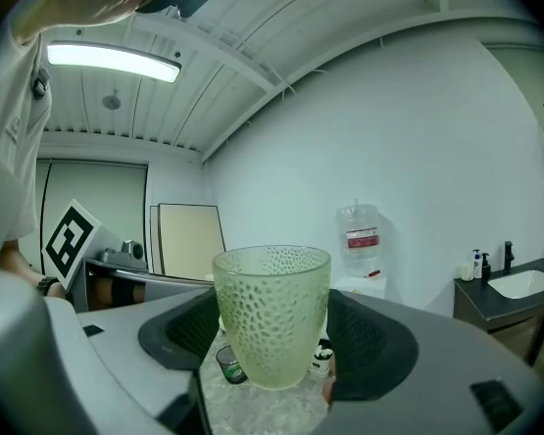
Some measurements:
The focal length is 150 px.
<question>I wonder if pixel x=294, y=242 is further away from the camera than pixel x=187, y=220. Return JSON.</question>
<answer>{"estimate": false}</answer>
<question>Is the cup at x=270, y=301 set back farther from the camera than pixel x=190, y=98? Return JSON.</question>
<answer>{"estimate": false}</answer>
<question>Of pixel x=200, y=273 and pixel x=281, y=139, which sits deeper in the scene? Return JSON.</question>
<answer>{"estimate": "pixel x=200, y=273"}</answer>
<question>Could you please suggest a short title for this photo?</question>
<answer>Gripper view in a white-walled room</answer>
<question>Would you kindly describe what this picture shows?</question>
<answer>A wide-angle view from a gripper shows a pale green translucent cup held between dark jaws, with a white wall, a large clear bottle, a sink and a person at the left edge behind it.</answer>
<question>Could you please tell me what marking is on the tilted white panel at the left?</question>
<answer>A black-and-white square marker pattern</answer>
